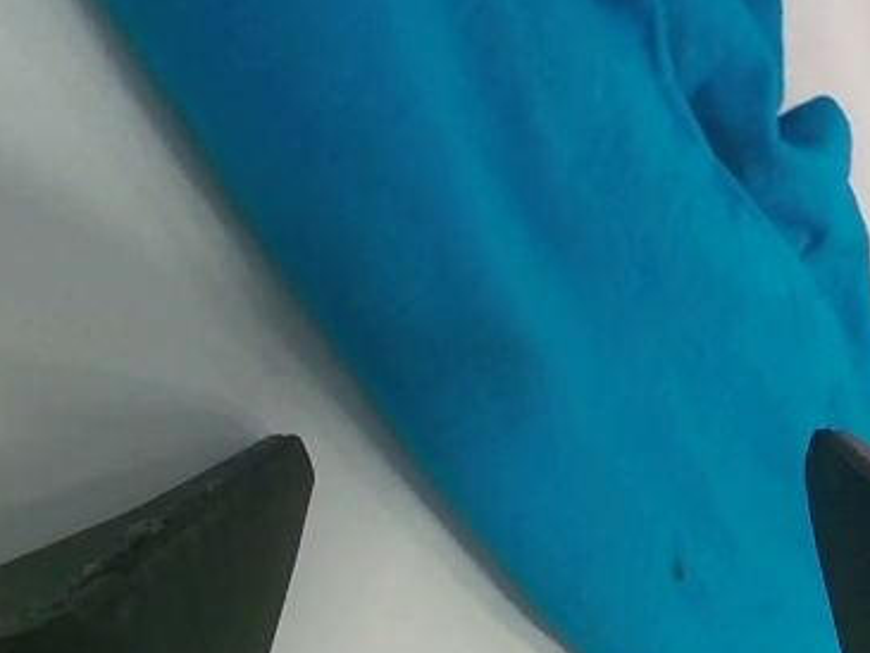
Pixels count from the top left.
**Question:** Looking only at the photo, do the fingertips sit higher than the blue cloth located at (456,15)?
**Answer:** No.

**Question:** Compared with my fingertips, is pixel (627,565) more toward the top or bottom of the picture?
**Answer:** Bottom.

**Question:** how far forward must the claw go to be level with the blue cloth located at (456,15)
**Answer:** 6.6 centimeters.

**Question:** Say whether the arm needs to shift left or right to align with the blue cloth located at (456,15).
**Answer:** Left.

